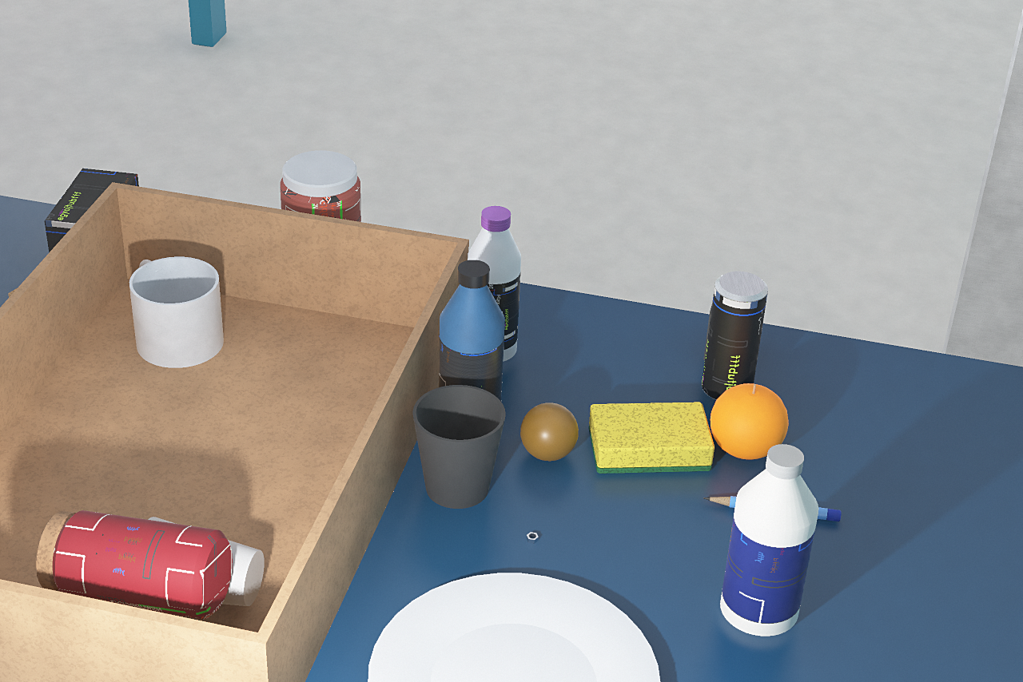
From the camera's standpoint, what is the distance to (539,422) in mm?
1570

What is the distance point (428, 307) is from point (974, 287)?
4.179 feet

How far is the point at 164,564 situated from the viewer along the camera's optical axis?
1300 mm

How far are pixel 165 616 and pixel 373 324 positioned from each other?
1.931 ft

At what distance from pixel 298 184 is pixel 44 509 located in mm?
446

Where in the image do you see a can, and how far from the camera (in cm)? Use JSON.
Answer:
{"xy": [734, 332], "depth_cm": 163.3}

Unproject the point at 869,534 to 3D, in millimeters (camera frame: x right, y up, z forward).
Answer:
(336, -182, 1532)

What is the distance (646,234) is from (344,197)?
4.784 feet

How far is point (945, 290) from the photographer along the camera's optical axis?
3024mm

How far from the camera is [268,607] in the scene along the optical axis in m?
1.421

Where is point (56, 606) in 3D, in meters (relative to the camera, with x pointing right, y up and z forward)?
(-0.351, -0.205, 1.259)

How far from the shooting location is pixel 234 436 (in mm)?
1610

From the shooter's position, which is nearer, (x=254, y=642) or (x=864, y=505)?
(x=254, y=642)

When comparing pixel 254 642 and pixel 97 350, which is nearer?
pixel 254 642

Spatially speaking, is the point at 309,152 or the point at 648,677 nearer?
the point at 648,677

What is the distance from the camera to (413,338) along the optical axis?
1556mm

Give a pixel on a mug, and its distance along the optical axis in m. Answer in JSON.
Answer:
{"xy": [180, 323], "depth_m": 1.667}

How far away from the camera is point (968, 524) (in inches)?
61.00

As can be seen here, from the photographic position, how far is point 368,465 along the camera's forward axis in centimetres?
144.3
